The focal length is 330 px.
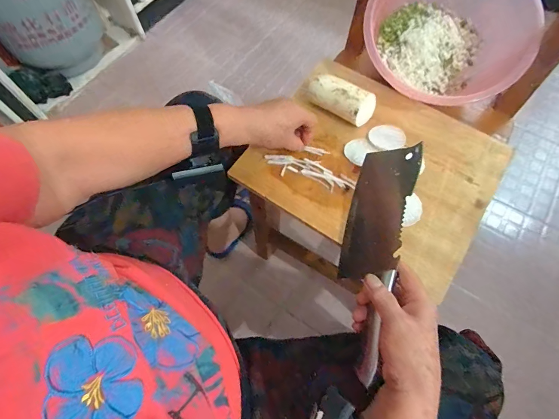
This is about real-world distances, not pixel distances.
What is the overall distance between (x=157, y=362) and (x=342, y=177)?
0.355m

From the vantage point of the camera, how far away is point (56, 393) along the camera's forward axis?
204 millimetres

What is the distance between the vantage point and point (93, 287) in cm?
26.5

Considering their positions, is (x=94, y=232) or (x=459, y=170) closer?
(x=94, y=232)

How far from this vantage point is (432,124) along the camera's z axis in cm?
56.1

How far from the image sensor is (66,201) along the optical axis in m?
0.333

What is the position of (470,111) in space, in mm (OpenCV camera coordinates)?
(342, -176, 589)

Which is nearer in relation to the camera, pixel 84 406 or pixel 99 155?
pixel 84 406

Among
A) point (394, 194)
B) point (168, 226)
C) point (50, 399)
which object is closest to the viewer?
point (50, 399)

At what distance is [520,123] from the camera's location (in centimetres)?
110.1

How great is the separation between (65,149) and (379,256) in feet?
1.180

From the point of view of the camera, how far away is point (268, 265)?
0.924 meters

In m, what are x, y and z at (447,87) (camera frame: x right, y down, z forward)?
(0.301, -0.218, 0.586)

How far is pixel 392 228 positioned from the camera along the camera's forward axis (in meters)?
0.403

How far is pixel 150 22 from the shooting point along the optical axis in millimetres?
1283

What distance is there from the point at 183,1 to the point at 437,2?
111.0cm

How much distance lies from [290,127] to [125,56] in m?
1.143

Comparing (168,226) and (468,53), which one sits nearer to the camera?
(168,226)

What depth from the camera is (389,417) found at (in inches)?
11.80

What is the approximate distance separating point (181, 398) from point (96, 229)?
0.883 feet

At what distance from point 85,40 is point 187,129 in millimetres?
1020

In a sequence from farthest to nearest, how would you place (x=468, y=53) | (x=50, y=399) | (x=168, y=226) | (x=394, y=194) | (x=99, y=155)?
1. (x=468, y=53)
2. (x=168, y=226)
3. (x=394, y=194)
4. (x=99, y=155)
5. (x=50, y=399)

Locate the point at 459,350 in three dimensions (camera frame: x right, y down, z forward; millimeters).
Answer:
(197, 156, 365)
